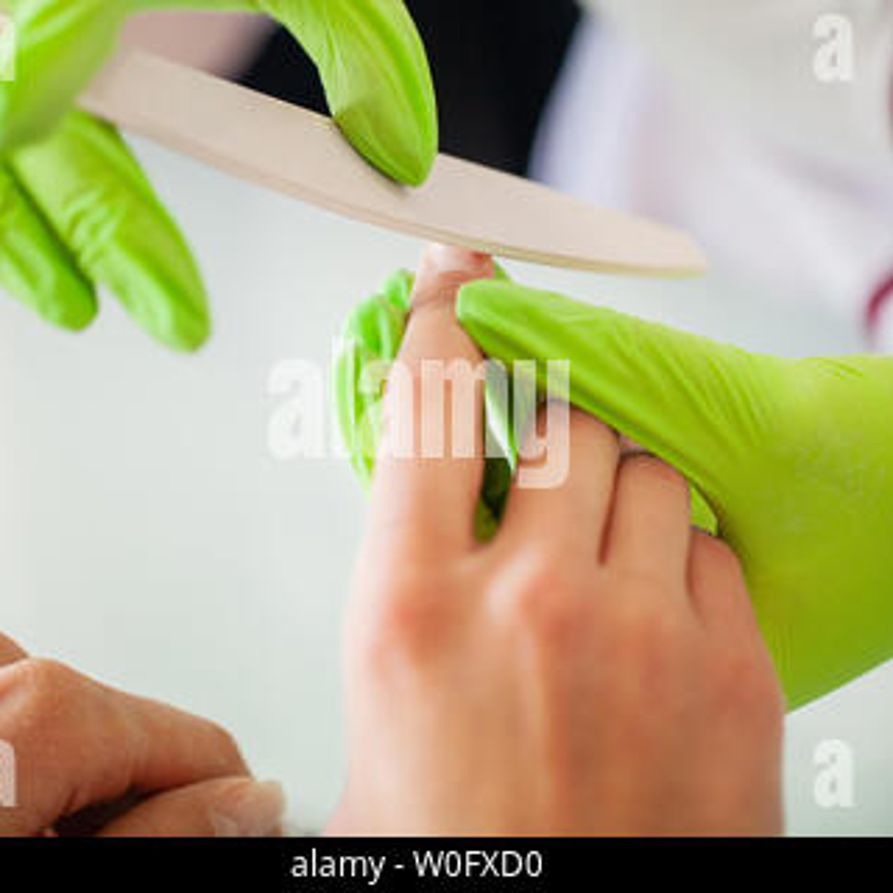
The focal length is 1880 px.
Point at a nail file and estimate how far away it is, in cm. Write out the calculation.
Location: (369, 193)
Edge pixels: (90, 87), (699, 272)
Span in pixels = sqrt((699 - 90)^2 + (272 - 87)^2) = 636 px
Real span ≈ 12.0 cm
Distance = focal length * real span / span in pixels = 1880 * 12.0 / 636 = 35.5 cm
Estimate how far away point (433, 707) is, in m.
0.29
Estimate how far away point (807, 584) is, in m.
0.36
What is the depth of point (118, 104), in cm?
31.7
